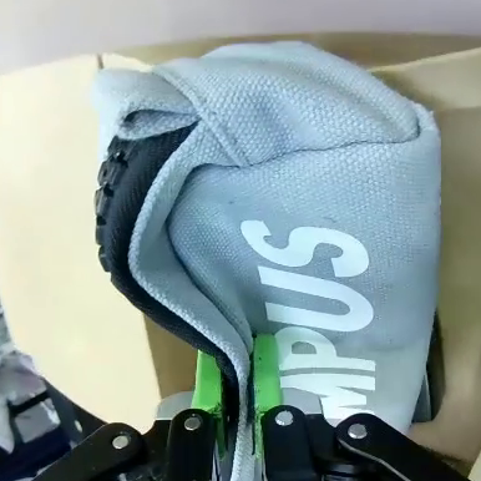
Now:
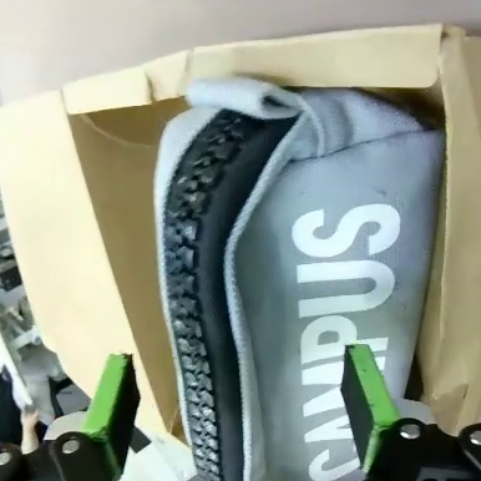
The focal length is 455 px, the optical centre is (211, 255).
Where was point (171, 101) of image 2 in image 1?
hidden
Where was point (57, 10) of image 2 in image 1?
[58, 8]
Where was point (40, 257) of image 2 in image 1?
[35, 269]
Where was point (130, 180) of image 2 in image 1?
hidden
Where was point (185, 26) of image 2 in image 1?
[210, 26]
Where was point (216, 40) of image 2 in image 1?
[246, 41]
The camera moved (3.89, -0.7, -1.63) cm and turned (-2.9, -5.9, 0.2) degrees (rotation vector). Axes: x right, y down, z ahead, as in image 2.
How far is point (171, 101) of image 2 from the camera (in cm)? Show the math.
Match in image 1: hidden, so can't triangulate
Depth by eye ~ 24.5 cm
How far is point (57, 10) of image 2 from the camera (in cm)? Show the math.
Match in image 1: (58, 8)
Lens distortion: too large to triangulate
Depth by eye ~ 33.3 cm
